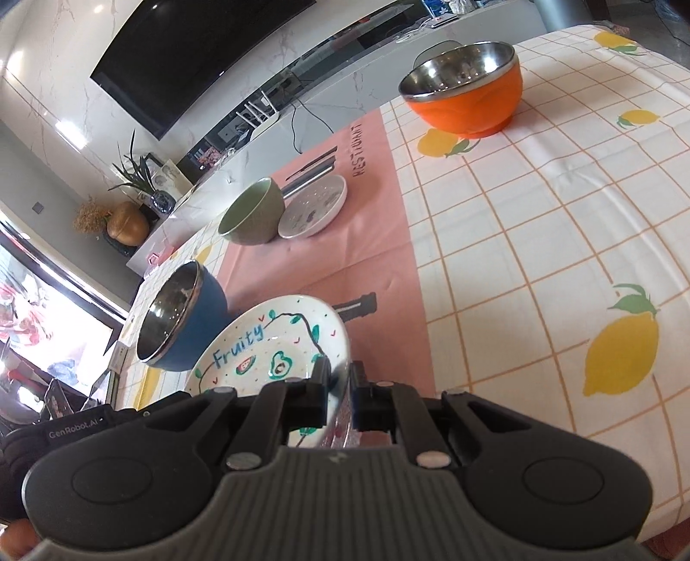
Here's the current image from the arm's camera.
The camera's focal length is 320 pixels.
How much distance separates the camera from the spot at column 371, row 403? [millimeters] ~91 mm
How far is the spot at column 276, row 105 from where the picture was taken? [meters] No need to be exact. ~1.47 m
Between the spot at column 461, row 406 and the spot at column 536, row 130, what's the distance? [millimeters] ~270 mm
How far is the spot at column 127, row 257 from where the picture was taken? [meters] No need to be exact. ~2.16 m
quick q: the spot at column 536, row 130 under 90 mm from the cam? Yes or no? no
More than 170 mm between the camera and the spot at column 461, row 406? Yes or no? no
